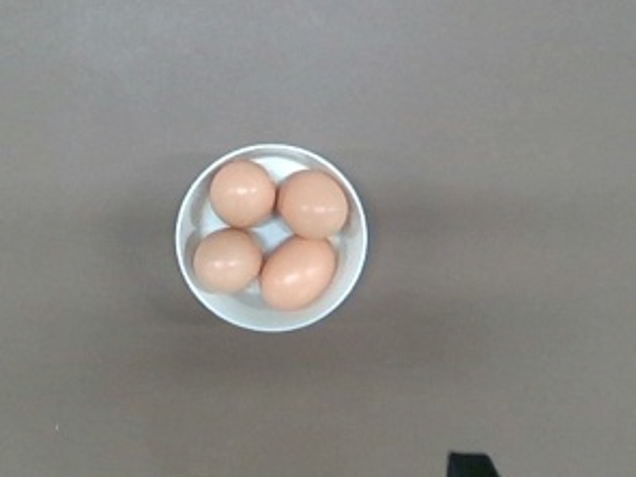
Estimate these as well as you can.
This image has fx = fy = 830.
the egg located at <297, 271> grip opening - 5.4 centimeters.
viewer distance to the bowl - 53.3 centimeters.
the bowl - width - 12.0 centimeters.
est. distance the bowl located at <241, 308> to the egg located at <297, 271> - 4.6 centimeters.
